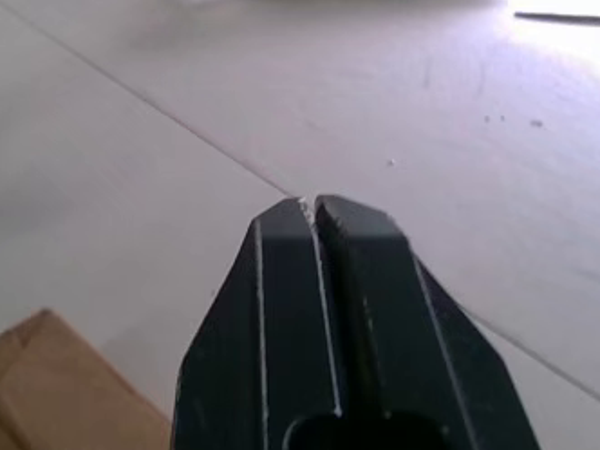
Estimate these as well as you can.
Q: As seen in the photo, which lies farther from the camera: pixel (416, 337) or pixel (548, 174)?
A: pixel (548, 174)
Q: As seen in the photo, which lies farther from the camera: pixel (120, 436) or pixel (467, 167)?
A: pixel (467, 167)
Q: As seen in the photo, which lies farther from the camera: pixel (450, 206) or pixel (141, 438)?
A: pixel (450, 206)
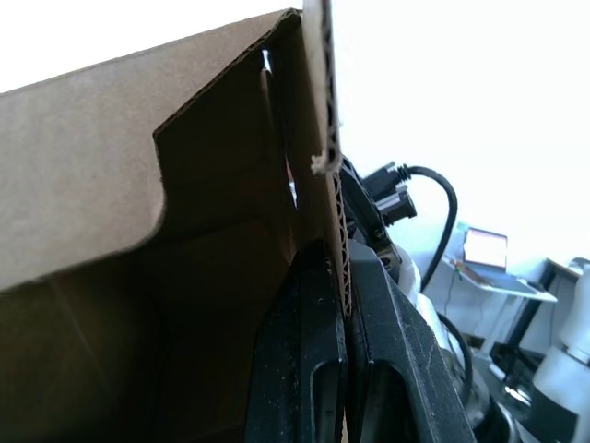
Q: As seen in the photo, which lies farther from the camera: pixel (85, 150) or pixel (554, 350)?
A: pixel (554, 350)
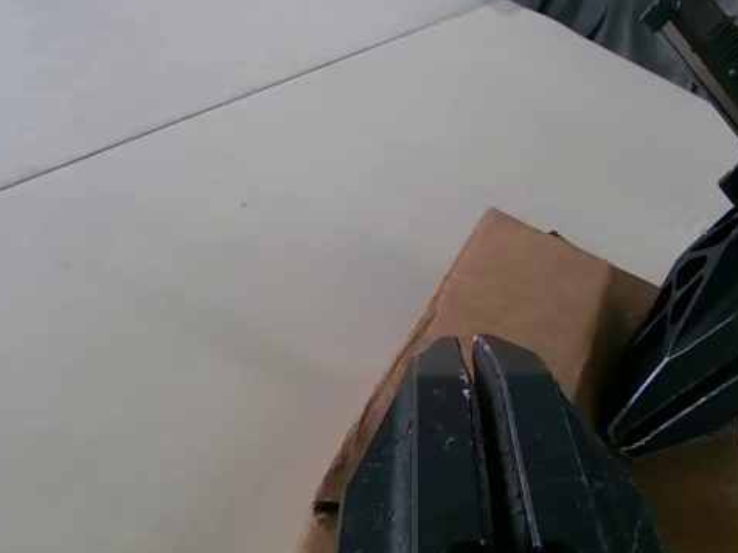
Q: As seen in the photo, which lies farther from the camera: pixel (482, 306) or pixel (330, 488)?
A: pixel (482, 306)
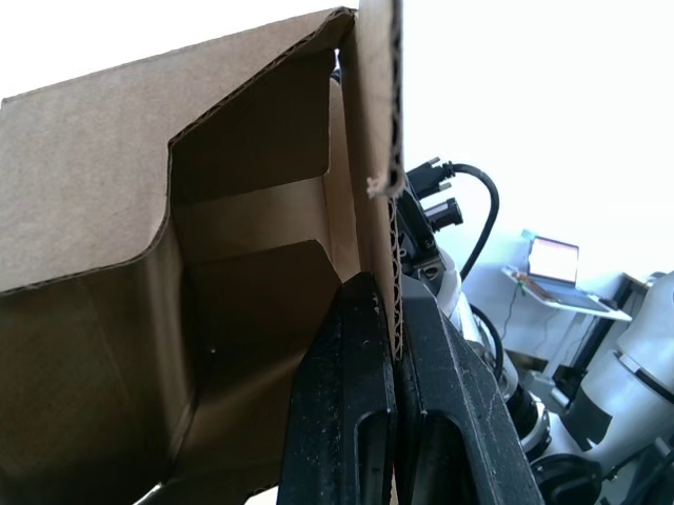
Q: As seen in the photo, which lies farther from the camera: pixel (193, 89) or pixel (591, 446)?
A: pixel (591, 446)
